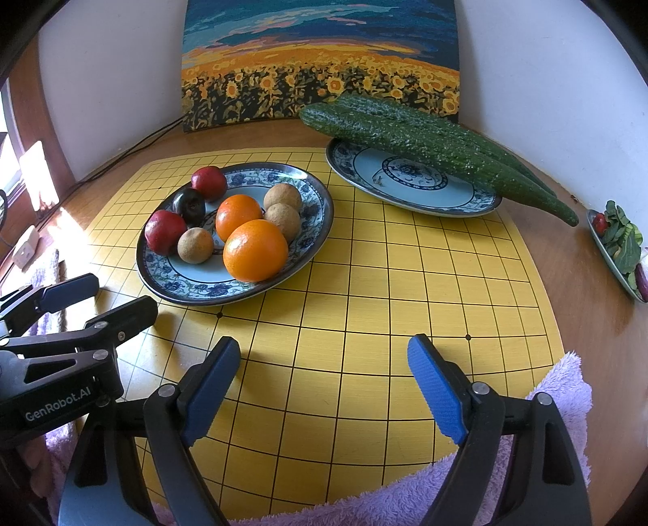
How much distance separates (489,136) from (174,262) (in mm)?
542

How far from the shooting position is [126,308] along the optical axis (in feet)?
0.330

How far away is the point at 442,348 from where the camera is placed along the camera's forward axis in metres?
0.118

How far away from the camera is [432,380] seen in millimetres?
81

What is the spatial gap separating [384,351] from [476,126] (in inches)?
19.61

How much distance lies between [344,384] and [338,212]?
0.124m

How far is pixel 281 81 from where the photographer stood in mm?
313

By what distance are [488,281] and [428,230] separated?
0.059m

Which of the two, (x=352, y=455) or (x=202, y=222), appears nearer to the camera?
(x=352, y=455)

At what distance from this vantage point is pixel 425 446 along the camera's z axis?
87 millimetres

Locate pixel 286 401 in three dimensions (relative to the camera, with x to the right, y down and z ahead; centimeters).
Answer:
(-1.8, 6.0, 10.3)

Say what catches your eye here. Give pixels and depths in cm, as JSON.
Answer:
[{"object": "yellow grid board", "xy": [364, 304], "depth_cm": 13.6}, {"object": "patterned plate", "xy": [319, 218], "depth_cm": 16.4}]

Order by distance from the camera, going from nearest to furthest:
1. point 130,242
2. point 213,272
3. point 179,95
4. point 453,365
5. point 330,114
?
point 453,365, point 213,272, point 130,242, point 330,114, point 179,95

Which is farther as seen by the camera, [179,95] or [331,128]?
[179,95]

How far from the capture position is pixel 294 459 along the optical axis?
86 millimetres

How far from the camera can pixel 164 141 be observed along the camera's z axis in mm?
342

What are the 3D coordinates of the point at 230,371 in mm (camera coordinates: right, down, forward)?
(-40, 43, 96)

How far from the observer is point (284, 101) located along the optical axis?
0.332 m
